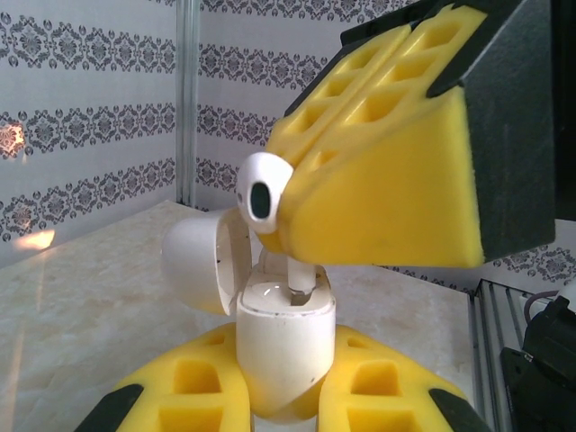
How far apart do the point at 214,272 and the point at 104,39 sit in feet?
2.406

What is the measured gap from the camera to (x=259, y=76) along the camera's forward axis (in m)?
0.771

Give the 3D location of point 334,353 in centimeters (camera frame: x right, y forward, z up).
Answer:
(1.1, 7.4, -2.8)

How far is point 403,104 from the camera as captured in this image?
0.212ft

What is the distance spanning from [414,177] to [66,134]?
0.706 m

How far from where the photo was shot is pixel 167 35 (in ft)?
2.516

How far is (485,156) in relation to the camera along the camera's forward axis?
0.204 feet

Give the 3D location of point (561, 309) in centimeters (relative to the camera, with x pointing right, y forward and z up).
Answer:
(28.8, 36.2, -9.3)

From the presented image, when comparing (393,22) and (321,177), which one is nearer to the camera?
(321,177)

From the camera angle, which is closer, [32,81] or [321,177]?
[321,177]

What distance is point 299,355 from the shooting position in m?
0.065

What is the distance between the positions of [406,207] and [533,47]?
3.7cm

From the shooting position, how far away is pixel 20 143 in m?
0.557

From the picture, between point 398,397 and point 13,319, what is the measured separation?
22.22 inches

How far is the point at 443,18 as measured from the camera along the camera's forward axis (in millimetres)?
80

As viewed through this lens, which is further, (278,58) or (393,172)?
(278,58)

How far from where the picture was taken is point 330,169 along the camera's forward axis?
2.54 inches

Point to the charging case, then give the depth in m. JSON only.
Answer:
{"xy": [286, 346], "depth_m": 0.064}
